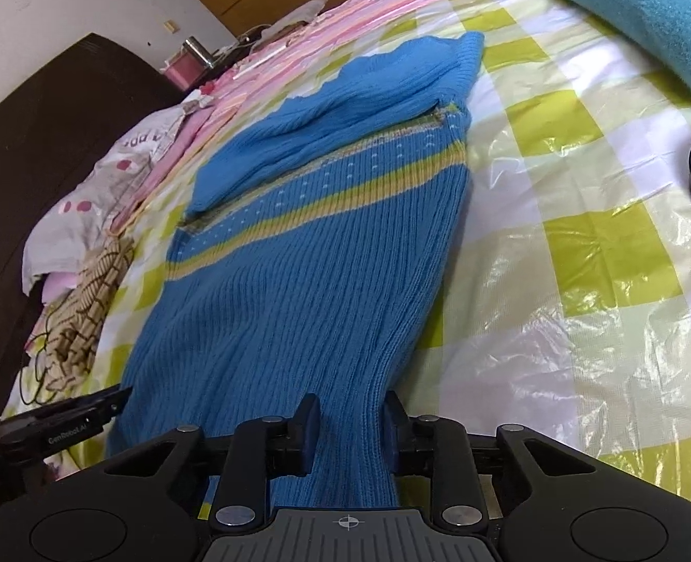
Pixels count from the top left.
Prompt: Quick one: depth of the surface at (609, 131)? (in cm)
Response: Approx. 17.6 cm

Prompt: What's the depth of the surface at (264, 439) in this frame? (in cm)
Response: Approx. 8.2 cm

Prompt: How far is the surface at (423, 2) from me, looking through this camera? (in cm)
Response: Approx. 54.3 cm

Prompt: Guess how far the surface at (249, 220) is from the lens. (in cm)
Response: Approx. 33.1 cm

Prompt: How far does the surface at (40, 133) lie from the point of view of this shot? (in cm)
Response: Approx. 94.1 cm

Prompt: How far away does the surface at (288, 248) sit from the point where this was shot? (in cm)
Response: Approx. 26.2 cm

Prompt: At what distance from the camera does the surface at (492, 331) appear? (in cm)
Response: Approx. 15.7 cm

